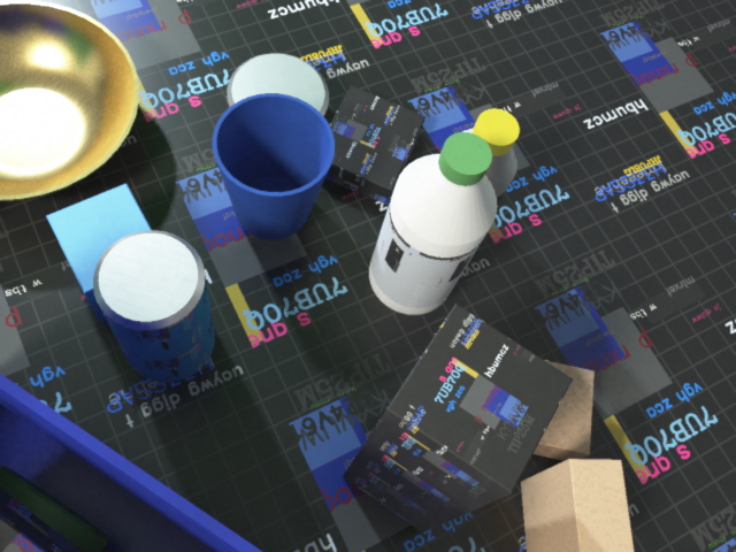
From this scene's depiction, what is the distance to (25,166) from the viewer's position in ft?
1.967

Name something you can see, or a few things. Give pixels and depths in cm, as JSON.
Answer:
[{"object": "can", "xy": [156, 304], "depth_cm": 44.5}, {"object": "box", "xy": [372, 144], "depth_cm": 62.6}, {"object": "bottle", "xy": [434, 225], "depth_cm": 47.6}]

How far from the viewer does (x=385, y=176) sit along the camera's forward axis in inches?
24.22

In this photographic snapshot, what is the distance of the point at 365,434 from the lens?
0.554m

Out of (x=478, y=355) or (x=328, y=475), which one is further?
(x=328, y=475)

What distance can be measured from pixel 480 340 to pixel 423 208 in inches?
5.01

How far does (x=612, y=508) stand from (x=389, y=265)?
0.719 ft

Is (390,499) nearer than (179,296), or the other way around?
(179,296)

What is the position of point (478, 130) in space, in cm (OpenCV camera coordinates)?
(7.6, -9.9, 51.0)

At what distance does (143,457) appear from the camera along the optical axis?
52.6 centimetres

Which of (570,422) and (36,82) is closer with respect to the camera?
(570,422)

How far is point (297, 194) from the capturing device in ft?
1.717

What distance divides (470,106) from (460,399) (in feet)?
1.300

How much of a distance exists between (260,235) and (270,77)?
13.7cm

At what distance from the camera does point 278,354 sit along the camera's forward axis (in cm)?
56.9

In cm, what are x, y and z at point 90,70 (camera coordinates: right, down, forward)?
(-23.3, -17.2, 62.8)

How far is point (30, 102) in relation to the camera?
62.3 cm

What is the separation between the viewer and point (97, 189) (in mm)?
604
